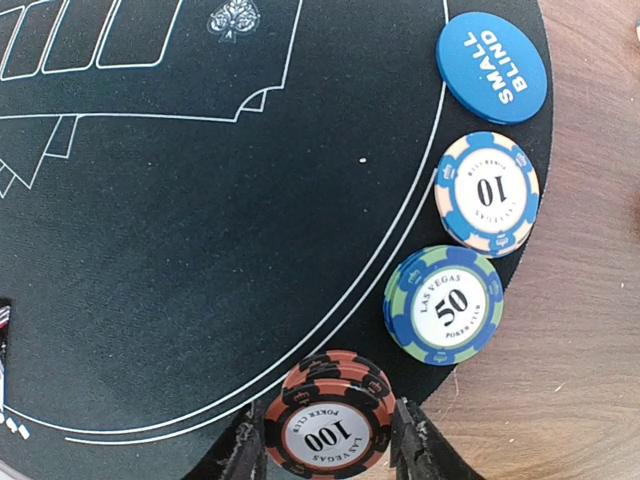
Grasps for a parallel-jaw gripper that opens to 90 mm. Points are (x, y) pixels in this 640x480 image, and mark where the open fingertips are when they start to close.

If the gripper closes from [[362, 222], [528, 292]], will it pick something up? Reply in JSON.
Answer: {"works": true}

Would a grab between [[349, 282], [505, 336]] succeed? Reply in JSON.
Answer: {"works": true}

